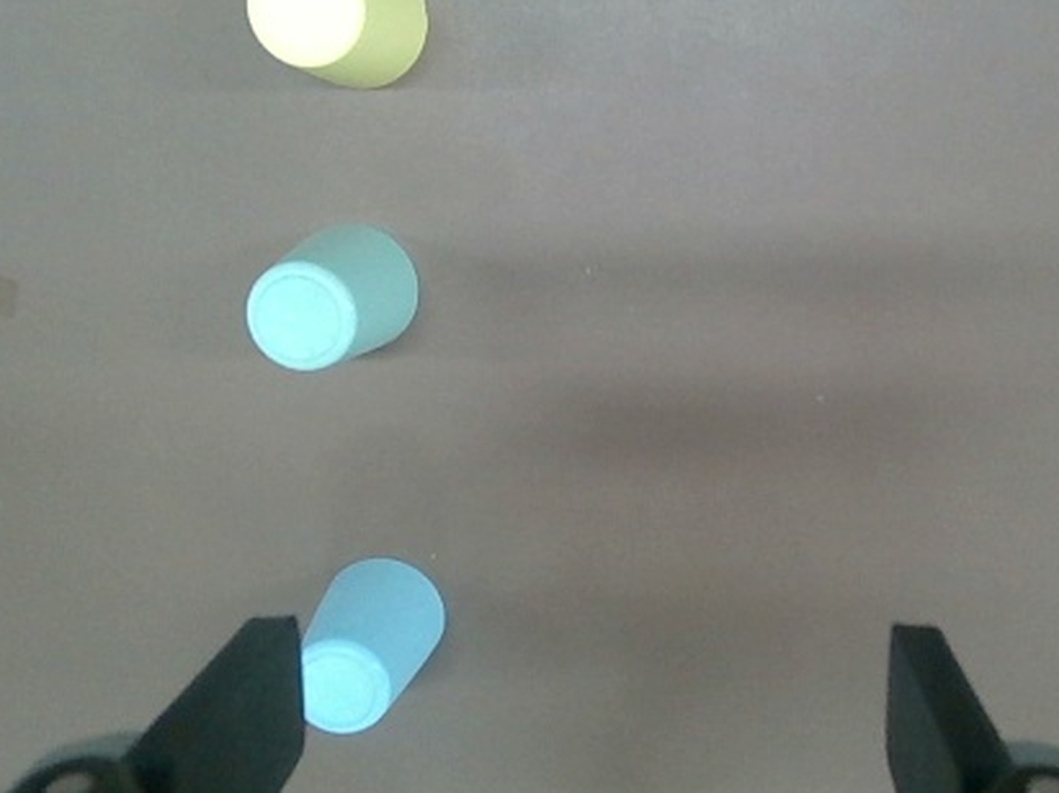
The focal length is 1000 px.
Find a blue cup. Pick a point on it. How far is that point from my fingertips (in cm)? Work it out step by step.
Where the fingertips would meet: at (605, 647), depth: about 16.4 cm
Blue cup: at (369, 639), depth: about 53.3 cm
Forward = object depth - fingertip depth = 53.3 - 16.4 = 36.9 cm
Right of the fingertips: about -15.1 cm
Down from the fingertips: about 13.1 cm
Straight-line distance = sqrt(forward^2 + right^2 + down^2) = sqrt(36.9^2 + (-15.1)^2 + 13.1^2) = 42.0 cm
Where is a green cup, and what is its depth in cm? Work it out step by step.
Location: (333, 302)
Edge pixels: (303, 243), (360, 355)
Span in the image = sqrt((360 - 303)^2 + (355 - 243)^2) = 126 px
Actual span: about 6.5 cm
Depth = focal length * actual span / span in the image = 1000 * 6.5 / 126 = 51.6 cm
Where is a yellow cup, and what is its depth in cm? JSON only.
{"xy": [343, 14], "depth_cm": 47.2}
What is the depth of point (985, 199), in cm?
56.3
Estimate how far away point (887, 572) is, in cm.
60.5
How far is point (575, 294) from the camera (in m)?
0.579
